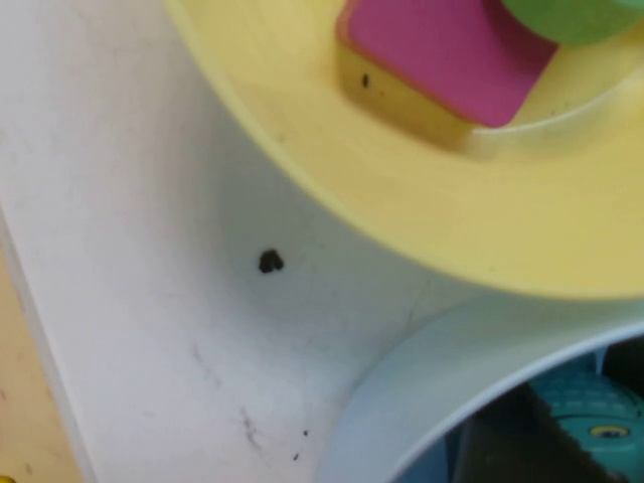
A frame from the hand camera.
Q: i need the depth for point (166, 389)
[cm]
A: 12.9 cm
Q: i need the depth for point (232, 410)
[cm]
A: 13.1 cm
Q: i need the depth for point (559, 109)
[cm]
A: 11.4 cm
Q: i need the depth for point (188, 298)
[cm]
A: 12.3 cm
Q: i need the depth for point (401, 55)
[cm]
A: 9.4 cm
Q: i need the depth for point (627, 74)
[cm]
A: 11.4 cm
